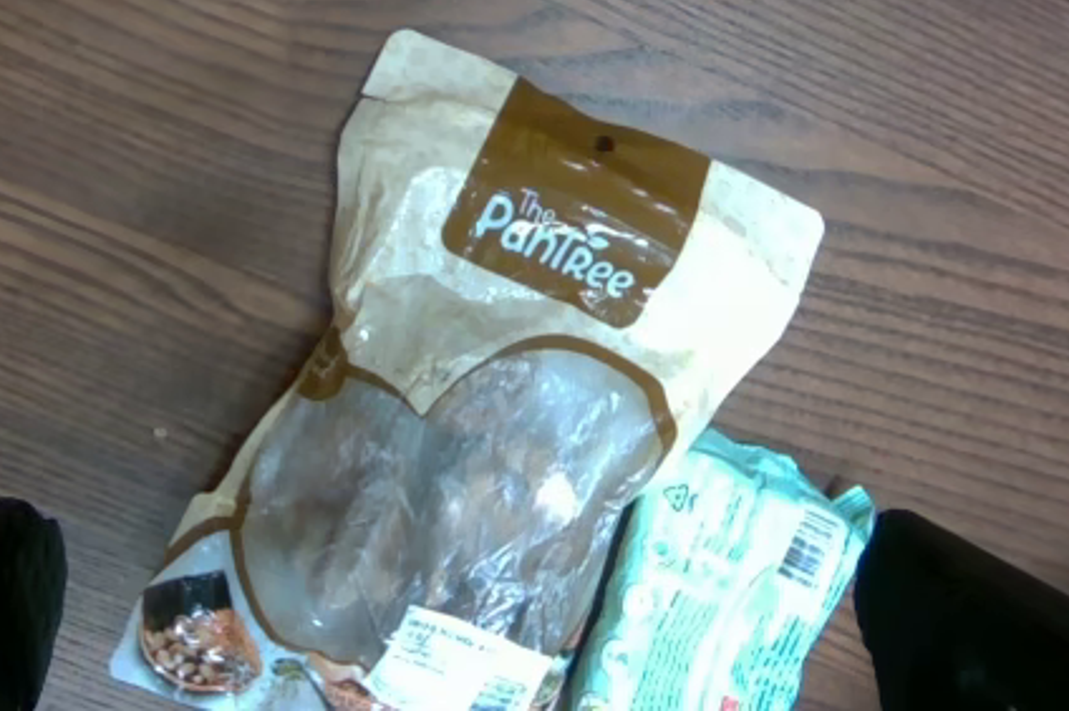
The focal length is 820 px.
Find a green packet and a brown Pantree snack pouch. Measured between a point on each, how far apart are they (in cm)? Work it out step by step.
Green packet: pixel (739, 548), depth ~ 26.9 cm
Brown Pantree snack pouch: pixel (566, 265), depth ~ 25.1 cm
Offset in the image plane ~ 11.1 cm
Depth offset = 26.9 - 25.1 = 1.8 cm
Distance = sqrt(offset in the image plane**2 + depth offset**2) = sqrt(11.1**2 + 1.8**2) = 11.2 cm
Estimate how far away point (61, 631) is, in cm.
27.5
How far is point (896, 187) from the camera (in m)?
0.289
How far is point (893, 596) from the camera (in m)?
0.088
